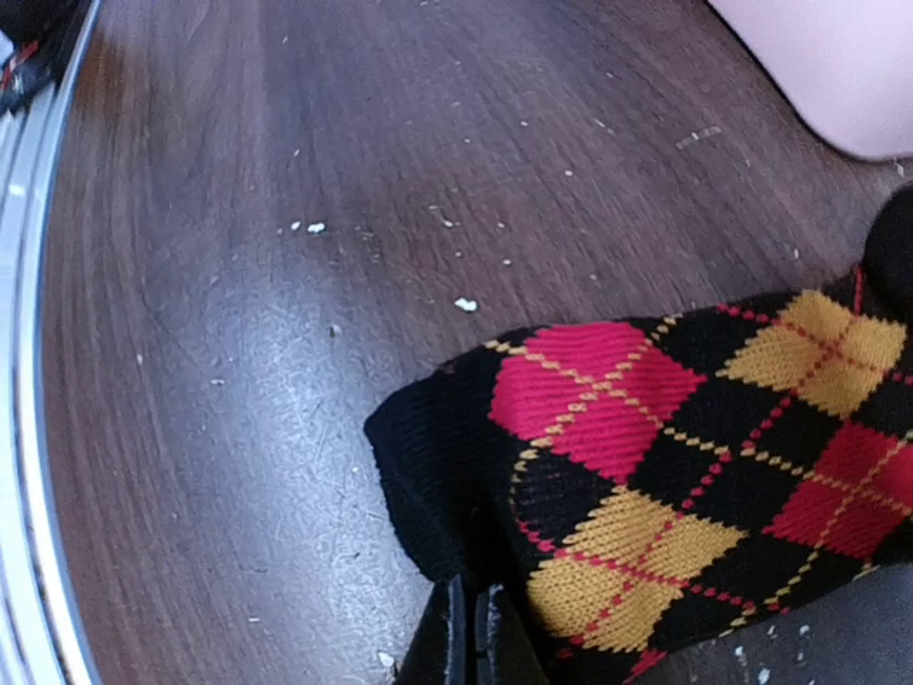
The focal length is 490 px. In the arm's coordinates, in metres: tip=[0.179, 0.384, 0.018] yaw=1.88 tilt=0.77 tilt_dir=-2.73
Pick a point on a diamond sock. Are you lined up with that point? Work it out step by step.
Diamond sock: pixel (644, 473)
Going straight down, the gripper lands at: (474, 593)
Gap right in the image ≈ 0.036 m
Gap up in the image ≈ 0.025 m
Image right, in the arm's axes = (cos(yaw), sin(yaw)) = (cos(1.88), sin(1.88)) = (-0.304, 0.953)
Image up, in the arm's axes = (-sin(yaw), cos(yaw)) = (-0.953, -0.304)
Move = gap right × image right + gap up × image up = 0.036 × (-0.304, 0.953) + 0.025 × (-0.953, -0.304) = (-0.035, 0.027) m
Goal = tip + move = (0.179, 0.384) + (-0.035, 0.027) = (0.144, 0.411) m
Length of the move = √((-0.035)² + 0.027²) = 0.044 m
Lined up (within 0.02 m)? 0.044 ≥ 0.02, so no
